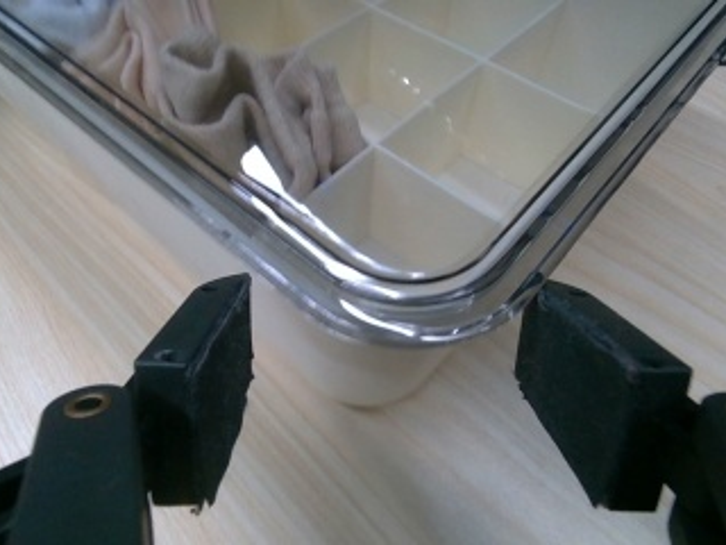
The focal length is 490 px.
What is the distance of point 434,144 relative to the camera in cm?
19.3

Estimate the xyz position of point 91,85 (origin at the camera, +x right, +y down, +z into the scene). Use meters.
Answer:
(-0.083, -0.057, 0.146)

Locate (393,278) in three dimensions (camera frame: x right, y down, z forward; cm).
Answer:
(0.6, 0.1, 10.7)

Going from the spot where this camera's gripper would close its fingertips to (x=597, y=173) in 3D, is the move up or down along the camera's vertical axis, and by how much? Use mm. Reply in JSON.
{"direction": "up", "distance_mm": 32}

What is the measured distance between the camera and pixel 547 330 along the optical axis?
9.0cm

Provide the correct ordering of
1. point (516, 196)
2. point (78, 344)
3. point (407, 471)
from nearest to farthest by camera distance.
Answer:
point (407, 471) → point (78, 344) → point (516, 196)

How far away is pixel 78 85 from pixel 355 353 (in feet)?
0.384

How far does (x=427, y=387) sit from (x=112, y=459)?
127 millimetres

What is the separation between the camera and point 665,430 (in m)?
0.070

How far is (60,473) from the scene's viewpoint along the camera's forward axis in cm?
5.3

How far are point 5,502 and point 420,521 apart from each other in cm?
11.7

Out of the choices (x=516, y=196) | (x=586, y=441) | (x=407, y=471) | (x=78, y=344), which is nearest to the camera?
(x=586, y=441)

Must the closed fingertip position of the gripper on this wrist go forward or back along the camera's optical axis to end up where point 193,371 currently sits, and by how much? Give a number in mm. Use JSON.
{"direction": "back", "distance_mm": 46}

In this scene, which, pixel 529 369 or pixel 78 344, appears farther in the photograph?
pixel 78 344

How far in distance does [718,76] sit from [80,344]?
33.4cm

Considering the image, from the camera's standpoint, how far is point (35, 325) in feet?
0.586

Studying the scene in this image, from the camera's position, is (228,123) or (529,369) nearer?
(529,369)

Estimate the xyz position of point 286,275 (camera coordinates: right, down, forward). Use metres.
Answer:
(-0.016, 0.001, 0.105)

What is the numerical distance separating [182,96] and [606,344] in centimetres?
12.8

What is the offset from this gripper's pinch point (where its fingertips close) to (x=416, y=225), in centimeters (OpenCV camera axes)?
(1.4, -2.2, 4.9)

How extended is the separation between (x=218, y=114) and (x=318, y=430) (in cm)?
10.4

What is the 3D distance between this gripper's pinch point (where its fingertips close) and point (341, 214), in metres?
0.055

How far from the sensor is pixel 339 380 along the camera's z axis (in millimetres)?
153

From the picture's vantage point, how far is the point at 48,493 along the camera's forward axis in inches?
1.97

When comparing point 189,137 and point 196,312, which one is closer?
point 196,312

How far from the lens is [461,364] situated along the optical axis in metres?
0.175

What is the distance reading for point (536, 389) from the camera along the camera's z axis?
9.5cm
